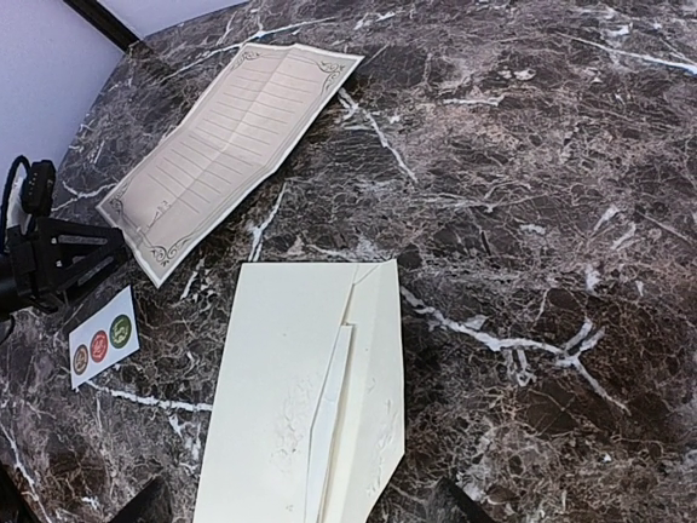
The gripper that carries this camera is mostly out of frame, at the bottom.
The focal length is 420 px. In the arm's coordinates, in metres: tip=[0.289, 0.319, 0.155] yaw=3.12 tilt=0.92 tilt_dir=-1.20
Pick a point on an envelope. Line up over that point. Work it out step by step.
Envelope: at (305, 444)
Spot straight below the gripper: (416, 467)
Offset right in the picture ~ -0.067 m
Offset up in the picture ~ 0.016 m
Picture right, in the arm's axes = (cos(yaw), sin(yaw)) = (cos(3.12), sin(3.12)) = (-1.000, 0.022)
Picture up, in the arm's axes = (-sin(yaw), cos(yaw)) = (-0.022, -1.000)
Move = offset right * picture right + offset up * picture up = -0.067 * (-1.000, 0.022) + 0.016 * (-0.022, -1.000) = (0.067, -0.017) m
Target = tip + move = (0.289, 0.319) + (0.067, -0.017) = (0.356, 0.302) m
Length of the move = sqrt(0.067**2 + (-0.017)**2) = 0.069 m
Lined up already (within 0.02 m)? 0.069 >= 0.02, so no
